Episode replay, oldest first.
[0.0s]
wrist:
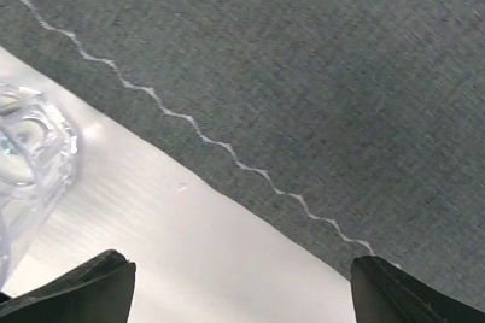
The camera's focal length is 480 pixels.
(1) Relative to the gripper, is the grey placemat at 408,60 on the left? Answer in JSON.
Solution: {"value": false}
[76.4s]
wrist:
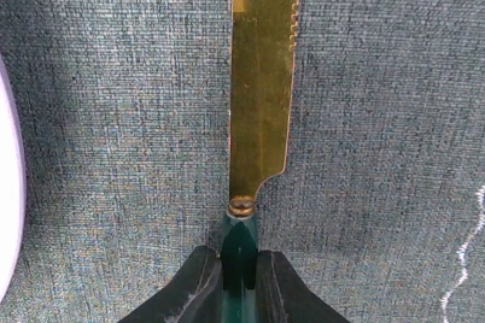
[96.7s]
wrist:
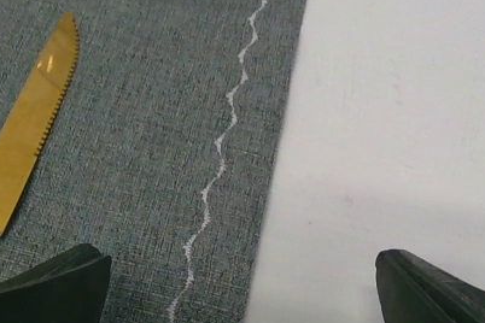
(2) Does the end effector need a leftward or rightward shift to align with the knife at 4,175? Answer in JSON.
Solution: {"value": "left"}
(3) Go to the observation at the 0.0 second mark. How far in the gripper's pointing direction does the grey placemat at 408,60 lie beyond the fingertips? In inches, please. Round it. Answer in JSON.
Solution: {"value_in": 4}
